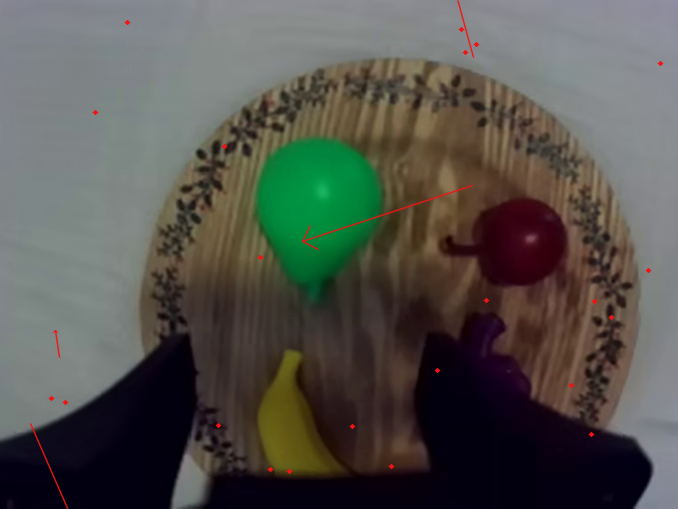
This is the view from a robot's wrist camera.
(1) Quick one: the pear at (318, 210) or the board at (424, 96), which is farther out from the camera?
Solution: The board.
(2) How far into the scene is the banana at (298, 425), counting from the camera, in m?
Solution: 0.306 m.
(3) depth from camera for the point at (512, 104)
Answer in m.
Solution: 0.313 m.
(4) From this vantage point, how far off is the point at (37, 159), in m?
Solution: 0.346 m.
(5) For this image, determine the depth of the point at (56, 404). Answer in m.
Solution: 0.348 m.
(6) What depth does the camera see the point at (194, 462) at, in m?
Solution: 0.342 m.
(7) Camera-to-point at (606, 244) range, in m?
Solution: 0.310 m.
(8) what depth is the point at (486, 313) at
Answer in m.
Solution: 0.320 m.
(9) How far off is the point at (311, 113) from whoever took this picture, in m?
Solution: 0.324 m.
